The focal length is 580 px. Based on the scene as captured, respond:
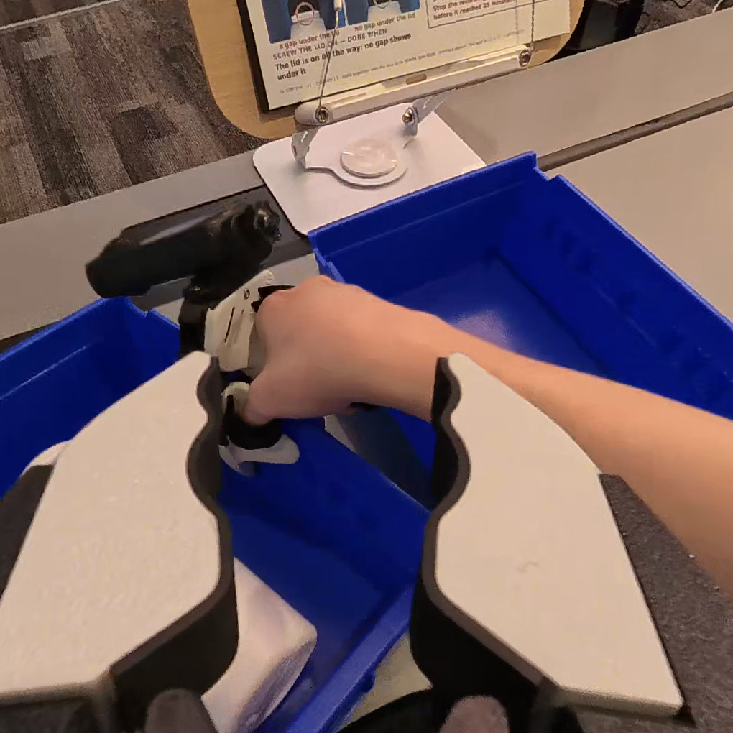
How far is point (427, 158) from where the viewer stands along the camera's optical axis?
65.7cm

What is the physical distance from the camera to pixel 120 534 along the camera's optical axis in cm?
7.7

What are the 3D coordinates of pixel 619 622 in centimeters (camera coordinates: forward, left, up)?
(7.0, -3.0, -3.1)

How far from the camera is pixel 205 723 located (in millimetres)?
56

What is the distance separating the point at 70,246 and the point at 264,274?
13.31 inches

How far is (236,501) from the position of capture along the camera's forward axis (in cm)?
41.6

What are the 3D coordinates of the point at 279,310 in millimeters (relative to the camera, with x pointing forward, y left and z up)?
(305, 48, 29)

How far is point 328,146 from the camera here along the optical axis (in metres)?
0.661

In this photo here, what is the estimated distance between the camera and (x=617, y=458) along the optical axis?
0.243 m

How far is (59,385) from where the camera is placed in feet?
1.326

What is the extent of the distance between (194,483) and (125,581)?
20 mm

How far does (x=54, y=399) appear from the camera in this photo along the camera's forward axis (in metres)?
0.406

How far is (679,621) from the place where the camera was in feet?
0.231

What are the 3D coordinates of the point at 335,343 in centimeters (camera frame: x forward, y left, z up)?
(27.0, 1.6, 1.1)
